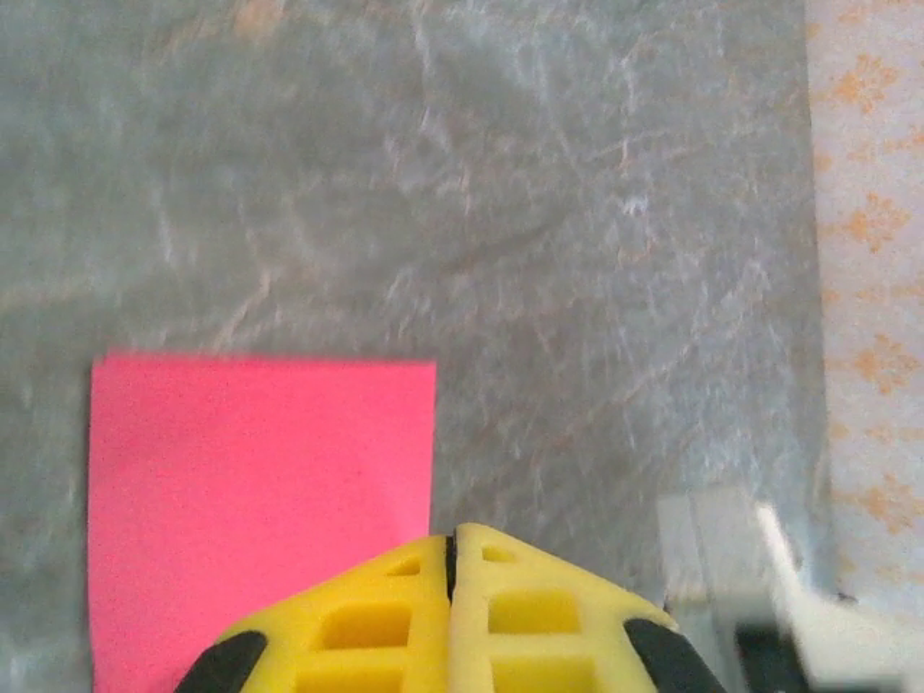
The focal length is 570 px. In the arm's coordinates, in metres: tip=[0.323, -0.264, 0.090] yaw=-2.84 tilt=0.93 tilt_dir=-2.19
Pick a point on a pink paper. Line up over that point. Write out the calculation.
Pink paper: pixel (249, 477)
Spot straight below the gripper: (247, 495)
Gap right in the picture ≈ 0.001 m
Gap up in the picture ≈ 0.005 m
Picture right, in the arm's axes = (cos(yaw), sin(yaw)) = (cos(-2.84), sin(-2.84)) = (-0.955, -0.297)
Picture up, in the arm's axes = (-sin(yaw), cos(yaw)) = (0.297, -0.955)
Move = gap right × picture right + gap up × picture up = 0.001 × (-0.955, -0.297) + 0.005 × (0.297, -0.955) = (0.001, -0.005) m
New position = tip + move = (0.323, -0.264) + (0.001, -0.005) = (0.324, -0.269) m
Distance to move = √(0.001² + (-0.005)²) = 0.005 m
Lined up already (within 0.02 m)? 0.005 < 0.02, so yes
